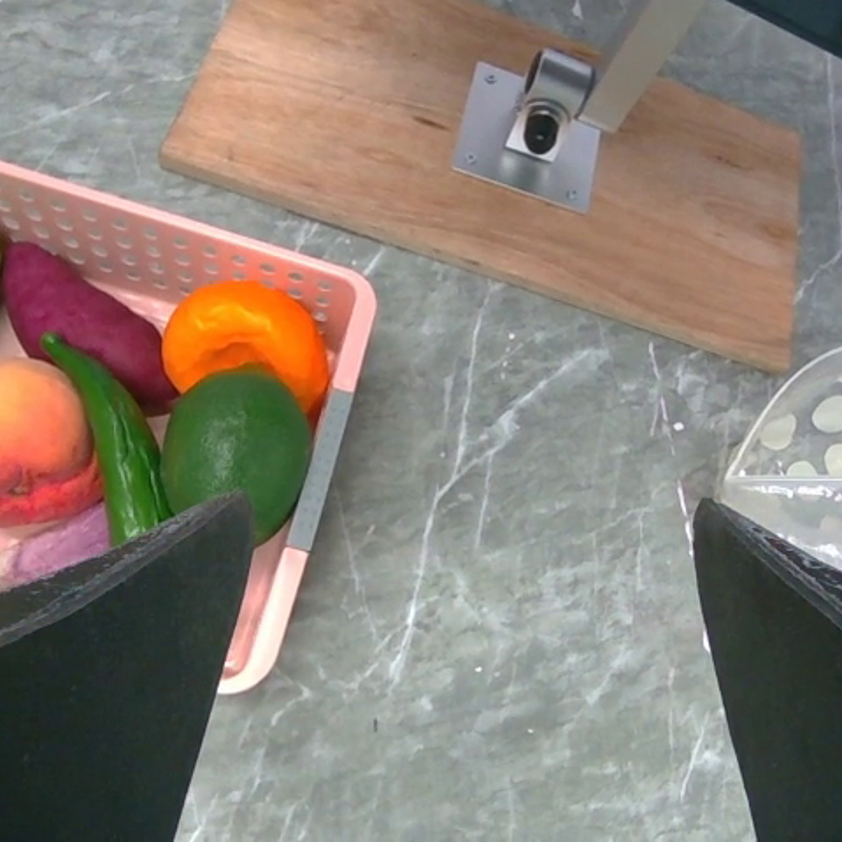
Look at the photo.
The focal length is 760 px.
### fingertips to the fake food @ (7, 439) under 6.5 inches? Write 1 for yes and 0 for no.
0

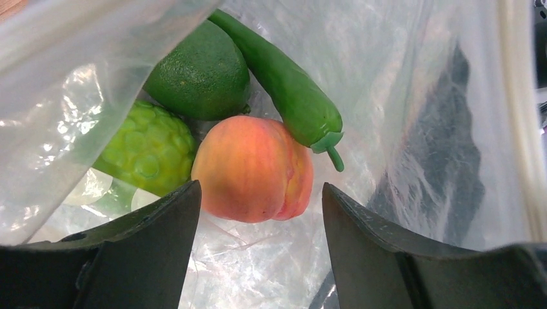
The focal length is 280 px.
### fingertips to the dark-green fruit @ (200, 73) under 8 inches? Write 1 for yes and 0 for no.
1

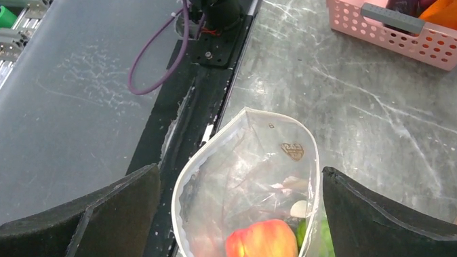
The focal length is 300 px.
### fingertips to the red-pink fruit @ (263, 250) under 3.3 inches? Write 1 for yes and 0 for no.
0

